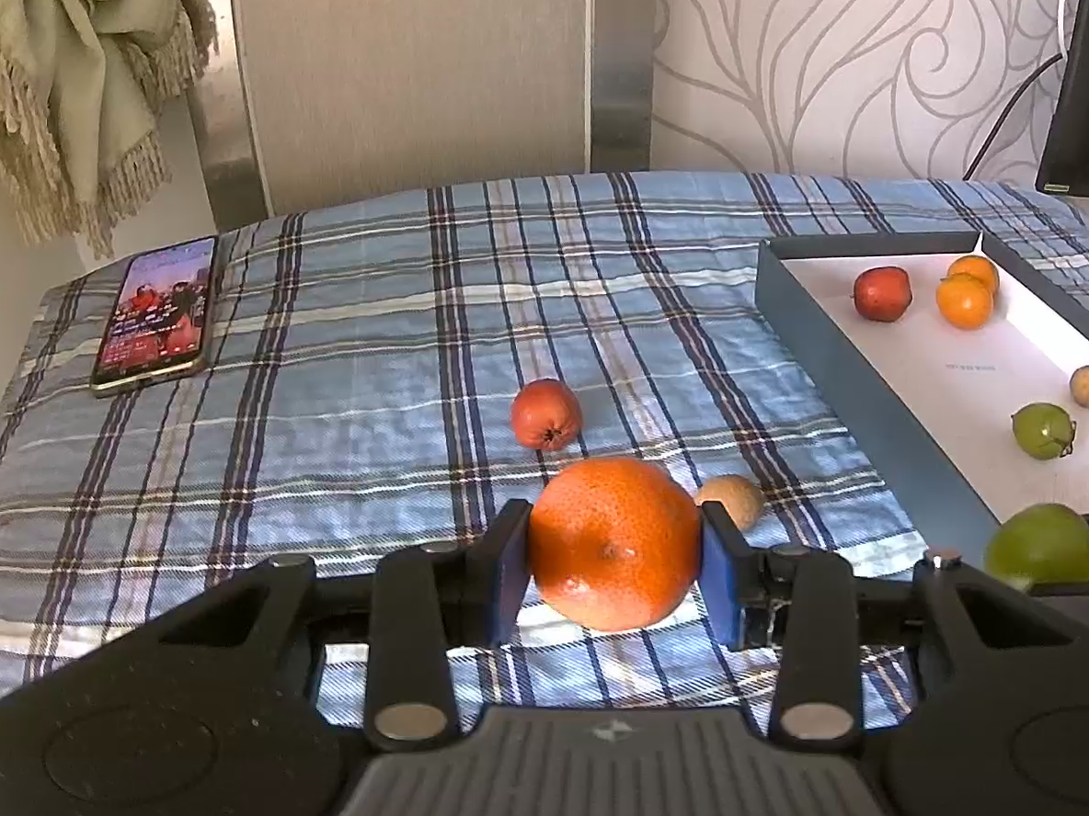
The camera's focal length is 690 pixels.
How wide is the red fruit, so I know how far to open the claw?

My estimate is 0.030 metres.

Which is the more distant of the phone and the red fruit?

It's the phone.

